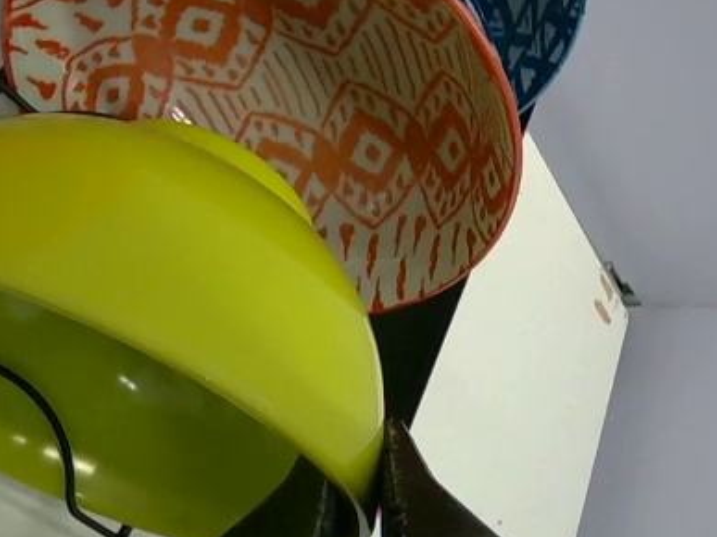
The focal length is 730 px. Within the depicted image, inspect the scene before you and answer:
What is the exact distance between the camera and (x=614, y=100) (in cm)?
41.5

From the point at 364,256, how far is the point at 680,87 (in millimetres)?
269

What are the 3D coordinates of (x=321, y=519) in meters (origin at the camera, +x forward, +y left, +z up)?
(0.092, 0.005, -0.032)

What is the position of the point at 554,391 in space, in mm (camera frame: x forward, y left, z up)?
(426, -116, -73)

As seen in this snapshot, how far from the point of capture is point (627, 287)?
1.798ft

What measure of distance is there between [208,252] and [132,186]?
14mm

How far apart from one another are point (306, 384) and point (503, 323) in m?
0.29

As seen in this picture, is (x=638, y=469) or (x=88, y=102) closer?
(x=88, y=102)

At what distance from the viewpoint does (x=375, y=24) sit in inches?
7.21

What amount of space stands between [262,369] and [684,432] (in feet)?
1.53

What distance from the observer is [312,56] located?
0.20m

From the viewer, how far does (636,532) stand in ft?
1.53

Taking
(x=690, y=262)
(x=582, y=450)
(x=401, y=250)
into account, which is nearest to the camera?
(x=401, y=250)

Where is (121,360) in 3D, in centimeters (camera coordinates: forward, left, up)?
(17.0, 5.6, -2.2)

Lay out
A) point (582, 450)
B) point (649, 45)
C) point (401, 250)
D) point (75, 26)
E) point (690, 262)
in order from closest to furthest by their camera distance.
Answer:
point (75, 26), point (401, 250), point (649, 45), point (582, 450), point (690, 262)

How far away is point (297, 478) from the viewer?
0.356 ft

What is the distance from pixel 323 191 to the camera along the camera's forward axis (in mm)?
214

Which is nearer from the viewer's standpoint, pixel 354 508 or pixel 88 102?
pixel 354 508

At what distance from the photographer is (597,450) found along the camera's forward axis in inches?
20.26

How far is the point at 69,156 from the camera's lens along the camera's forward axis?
0.333 ft

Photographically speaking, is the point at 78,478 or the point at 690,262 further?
the point at 690,262

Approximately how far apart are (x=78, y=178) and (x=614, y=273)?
0.50m

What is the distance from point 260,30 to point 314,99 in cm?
2.3
